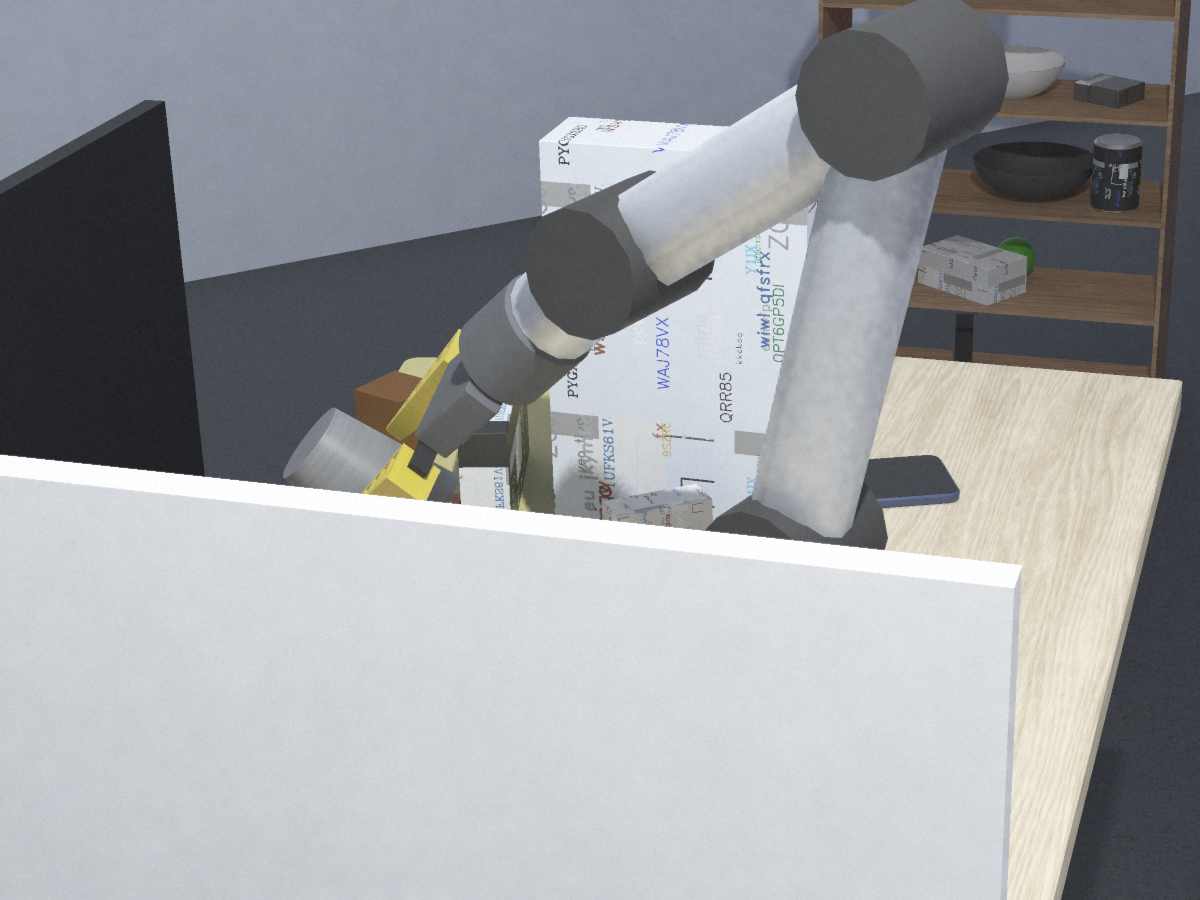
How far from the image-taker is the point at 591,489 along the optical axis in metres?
1.671

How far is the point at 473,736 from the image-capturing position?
1.025 metres

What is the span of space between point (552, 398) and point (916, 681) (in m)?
0.734

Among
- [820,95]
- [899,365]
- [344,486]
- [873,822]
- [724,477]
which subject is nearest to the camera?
[873,822]

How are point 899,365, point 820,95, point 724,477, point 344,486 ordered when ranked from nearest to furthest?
point 820,95
point 344,486
point 724,477
point 899,365

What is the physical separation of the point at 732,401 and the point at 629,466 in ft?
0.307

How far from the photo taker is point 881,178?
3.897 ft

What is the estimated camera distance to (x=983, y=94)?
1201mm

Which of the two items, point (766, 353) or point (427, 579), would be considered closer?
point (427, 579)

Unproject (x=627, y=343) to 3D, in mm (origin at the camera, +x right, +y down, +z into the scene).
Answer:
(19, -72, 1617)

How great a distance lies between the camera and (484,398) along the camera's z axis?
1.423m

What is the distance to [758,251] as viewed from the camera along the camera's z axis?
1560 millimetres

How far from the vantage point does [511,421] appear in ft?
5.718

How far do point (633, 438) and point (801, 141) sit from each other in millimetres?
454

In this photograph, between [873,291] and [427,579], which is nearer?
[427,579]

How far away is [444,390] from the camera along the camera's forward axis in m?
1.464

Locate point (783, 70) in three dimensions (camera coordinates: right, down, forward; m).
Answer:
(0.385, -0.797, 5.004)

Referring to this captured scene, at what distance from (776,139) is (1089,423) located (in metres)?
0.755

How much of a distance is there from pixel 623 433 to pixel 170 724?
62.4cm

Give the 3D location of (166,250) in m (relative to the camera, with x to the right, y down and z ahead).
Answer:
(-0.405, -0.186, 2.226)

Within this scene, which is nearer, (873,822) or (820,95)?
(873,822)

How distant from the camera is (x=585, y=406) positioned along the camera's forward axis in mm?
1647

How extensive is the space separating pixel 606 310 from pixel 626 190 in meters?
0.069
